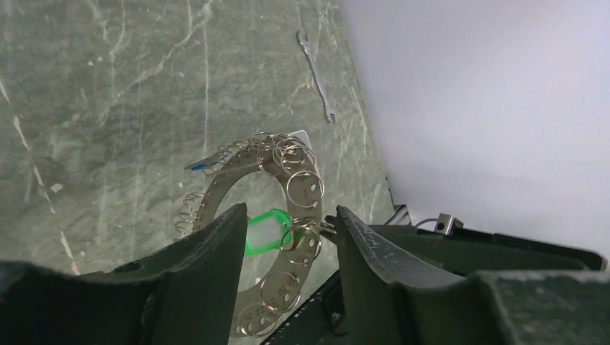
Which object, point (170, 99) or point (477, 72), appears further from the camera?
point (477, 72)

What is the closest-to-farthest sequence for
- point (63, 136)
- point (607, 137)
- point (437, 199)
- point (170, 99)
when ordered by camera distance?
point (63, 136) < point (170, 99) < point (607, 137) < point (437, 199)

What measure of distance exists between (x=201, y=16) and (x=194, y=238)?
388mm

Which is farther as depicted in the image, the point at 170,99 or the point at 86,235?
the point at 170,99

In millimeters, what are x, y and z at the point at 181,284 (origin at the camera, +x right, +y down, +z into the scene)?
(-28, 25, 70)

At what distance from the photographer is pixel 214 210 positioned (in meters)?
0.223

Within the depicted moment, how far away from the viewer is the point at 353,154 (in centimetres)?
63.3

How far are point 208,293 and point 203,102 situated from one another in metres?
0.334

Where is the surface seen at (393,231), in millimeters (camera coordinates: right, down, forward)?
(59, 38, 207)

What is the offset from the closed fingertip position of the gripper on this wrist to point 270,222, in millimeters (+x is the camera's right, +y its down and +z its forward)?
(-14, 11, 36)

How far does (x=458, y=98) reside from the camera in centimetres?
64.3

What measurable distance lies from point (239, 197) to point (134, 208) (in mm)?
130

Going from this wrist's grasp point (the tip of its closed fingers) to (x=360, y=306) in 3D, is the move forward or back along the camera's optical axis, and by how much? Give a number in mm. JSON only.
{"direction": "back", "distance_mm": 64}

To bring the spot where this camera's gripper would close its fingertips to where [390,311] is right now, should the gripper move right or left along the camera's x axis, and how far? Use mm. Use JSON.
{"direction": "right", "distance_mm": 22}

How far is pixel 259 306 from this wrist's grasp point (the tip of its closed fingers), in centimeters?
7.1

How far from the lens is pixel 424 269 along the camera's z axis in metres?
0.076

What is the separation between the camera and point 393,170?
2.538 feet

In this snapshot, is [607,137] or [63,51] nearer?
[63,51]

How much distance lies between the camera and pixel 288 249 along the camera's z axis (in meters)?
0.180

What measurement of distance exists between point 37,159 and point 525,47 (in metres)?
0.723

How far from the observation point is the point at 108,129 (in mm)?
297

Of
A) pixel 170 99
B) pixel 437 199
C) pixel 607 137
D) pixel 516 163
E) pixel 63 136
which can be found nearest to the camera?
pixel 63 136

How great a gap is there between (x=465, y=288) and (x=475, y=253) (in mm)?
139

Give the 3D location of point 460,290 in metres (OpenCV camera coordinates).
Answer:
(0.020, 0.015, 0.039)

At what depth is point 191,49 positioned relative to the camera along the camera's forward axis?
38.1cm

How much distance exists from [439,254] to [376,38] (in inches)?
25.92

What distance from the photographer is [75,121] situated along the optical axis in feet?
0.913
